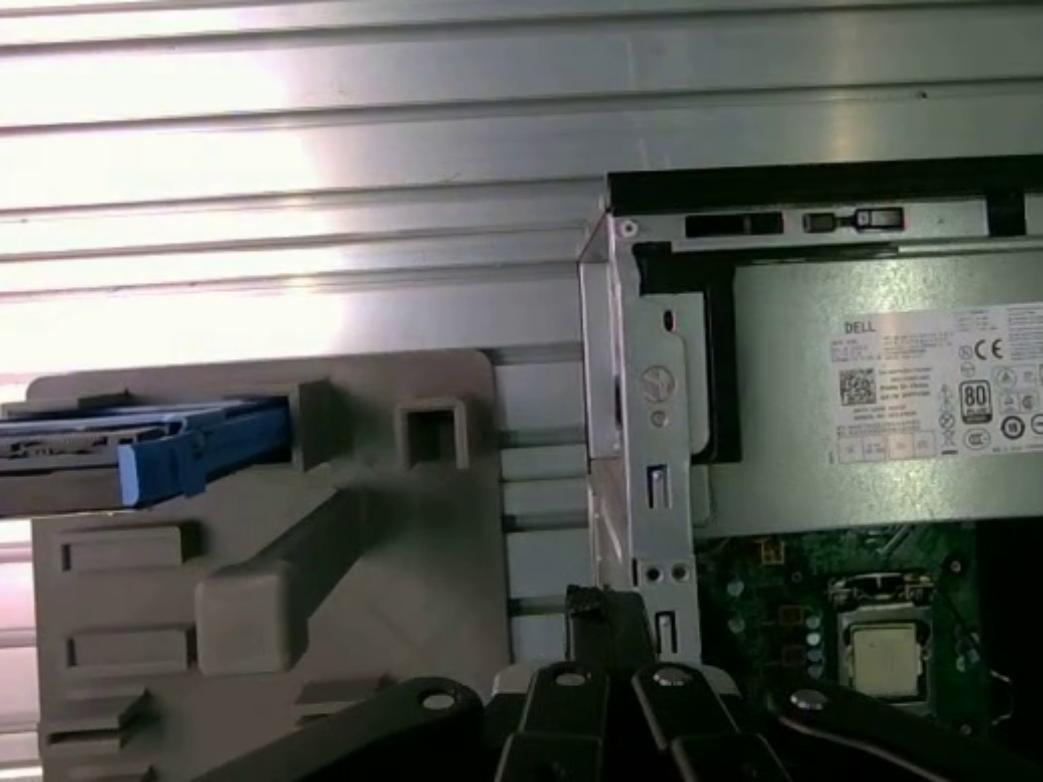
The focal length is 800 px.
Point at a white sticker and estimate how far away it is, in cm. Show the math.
Pixel: (989, 378)
Edge pixels: (958, 310), (968, 454)
Apparent size = sqrt((968 - 958)^2 + (454 - 310)^2) = 144 px
Real size ≈ 4.1 cm
Depth = focal length * real size / apparent size = 800 * 4.1 / 144 = 22.8 cm
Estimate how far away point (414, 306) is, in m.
0.38
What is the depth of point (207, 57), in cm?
38.2
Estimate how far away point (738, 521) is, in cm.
22.2
